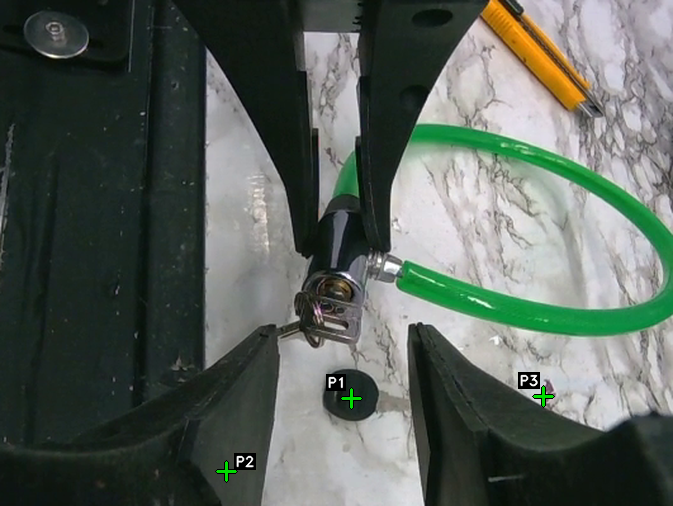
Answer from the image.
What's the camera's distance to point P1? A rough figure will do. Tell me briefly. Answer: The z-distance from the camera to point P1 is 259 millimetres.
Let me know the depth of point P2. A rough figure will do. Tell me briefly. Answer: The estimated depth of point P2 from the camera is 94 millimetres.
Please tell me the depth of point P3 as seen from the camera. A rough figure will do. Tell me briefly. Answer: The z-distance from the camera to point P3 is 303 millimetres.
